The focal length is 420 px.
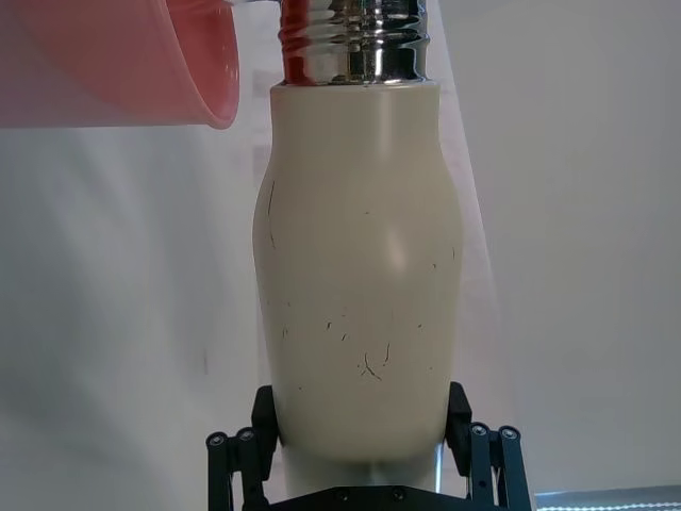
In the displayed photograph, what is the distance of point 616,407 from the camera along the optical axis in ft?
2.150

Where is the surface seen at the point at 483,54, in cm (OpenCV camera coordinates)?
(22.2, -33.0, 66.2)

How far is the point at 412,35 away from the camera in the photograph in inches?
3.87

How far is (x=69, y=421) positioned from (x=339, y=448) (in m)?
0.113

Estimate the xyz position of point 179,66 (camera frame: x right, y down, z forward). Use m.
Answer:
(-0.038, -0.045, 0.096)

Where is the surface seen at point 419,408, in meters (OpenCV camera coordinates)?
(0.024, 0.046, 0.133)

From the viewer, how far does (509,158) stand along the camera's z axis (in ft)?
2.154

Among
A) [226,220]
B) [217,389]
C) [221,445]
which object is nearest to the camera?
[221,445]

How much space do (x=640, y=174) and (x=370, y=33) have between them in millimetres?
717

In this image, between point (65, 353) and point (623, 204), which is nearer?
point (65, 353)

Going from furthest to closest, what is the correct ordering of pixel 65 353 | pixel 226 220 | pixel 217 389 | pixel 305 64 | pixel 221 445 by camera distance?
1. pixel 226 220
2. pixel 217 389
3. pixel 65 353
4. pixel 221 445
5. pixel 305 64

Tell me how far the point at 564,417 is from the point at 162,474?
634 mm

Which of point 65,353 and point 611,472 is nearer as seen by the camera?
point 65,353

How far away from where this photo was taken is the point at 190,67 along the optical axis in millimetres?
138

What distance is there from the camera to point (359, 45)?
0.096 metres

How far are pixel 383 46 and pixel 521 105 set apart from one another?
0.652m

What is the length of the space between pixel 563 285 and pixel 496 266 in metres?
0.109

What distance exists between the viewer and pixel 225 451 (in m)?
0.141

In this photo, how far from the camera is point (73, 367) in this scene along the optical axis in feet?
0.564

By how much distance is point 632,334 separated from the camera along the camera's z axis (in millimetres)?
651

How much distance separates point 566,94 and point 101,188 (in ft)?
2.250

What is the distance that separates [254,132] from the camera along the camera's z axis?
63.8 centimetres
